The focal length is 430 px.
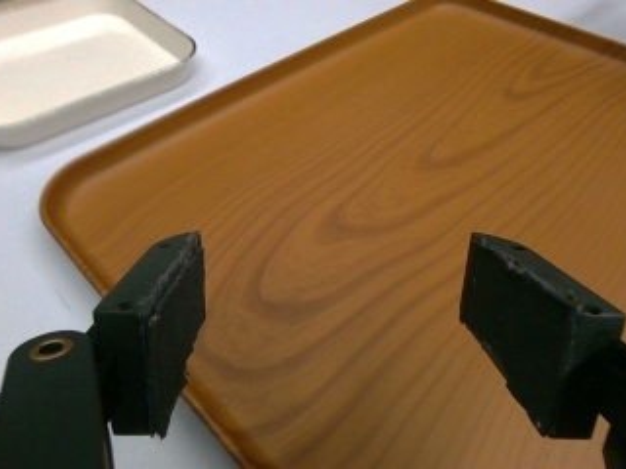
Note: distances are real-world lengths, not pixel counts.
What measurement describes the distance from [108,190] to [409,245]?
0.154m

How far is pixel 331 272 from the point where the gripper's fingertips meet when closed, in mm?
79

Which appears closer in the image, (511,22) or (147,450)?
(147,450)

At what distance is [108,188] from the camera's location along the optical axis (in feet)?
0.708

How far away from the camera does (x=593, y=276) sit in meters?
0.200

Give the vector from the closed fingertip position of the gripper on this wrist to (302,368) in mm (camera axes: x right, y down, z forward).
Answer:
(-10, 44, 49)

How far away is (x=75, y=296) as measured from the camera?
0.591ft

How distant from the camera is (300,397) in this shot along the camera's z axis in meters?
0.155

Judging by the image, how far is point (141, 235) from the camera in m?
0.198

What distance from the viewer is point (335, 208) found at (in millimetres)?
218

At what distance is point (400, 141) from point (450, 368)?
0.141 meters

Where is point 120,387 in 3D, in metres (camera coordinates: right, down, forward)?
(-0.031, 0.025, 0.068)

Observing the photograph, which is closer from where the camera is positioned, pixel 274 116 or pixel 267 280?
pixel 267 280

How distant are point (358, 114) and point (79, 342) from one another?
0.777 ft

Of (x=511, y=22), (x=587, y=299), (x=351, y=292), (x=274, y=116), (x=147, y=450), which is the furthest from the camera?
(x=511, y=22)

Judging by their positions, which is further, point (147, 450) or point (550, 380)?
point (147, 450)

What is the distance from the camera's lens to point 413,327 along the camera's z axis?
17.7 centimetres

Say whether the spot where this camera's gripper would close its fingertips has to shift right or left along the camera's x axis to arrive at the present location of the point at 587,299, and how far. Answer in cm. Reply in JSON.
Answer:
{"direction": "right", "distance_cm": 4.0}

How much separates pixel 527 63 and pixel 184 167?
0.884 feet

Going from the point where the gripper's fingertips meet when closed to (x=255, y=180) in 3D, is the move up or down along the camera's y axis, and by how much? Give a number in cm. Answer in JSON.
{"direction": "up", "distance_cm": 3.6}

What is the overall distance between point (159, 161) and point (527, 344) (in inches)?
8.11

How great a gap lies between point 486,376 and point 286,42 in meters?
0.287

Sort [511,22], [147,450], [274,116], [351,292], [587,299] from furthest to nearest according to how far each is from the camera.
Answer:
[511,22]
[274,116]
[351,292]
[147,450]
[587,299]

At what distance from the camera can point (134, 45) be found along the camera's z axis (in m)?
0.319

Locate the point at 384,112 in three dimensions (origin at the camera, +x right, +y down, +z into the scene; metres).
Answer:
(0.046, -0.079, 0.275)

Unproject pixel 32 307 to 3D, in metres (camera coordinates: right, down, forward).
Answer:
(-0.120, 0.031, 0.177)

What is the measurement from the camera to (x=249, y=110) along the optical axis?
267mm
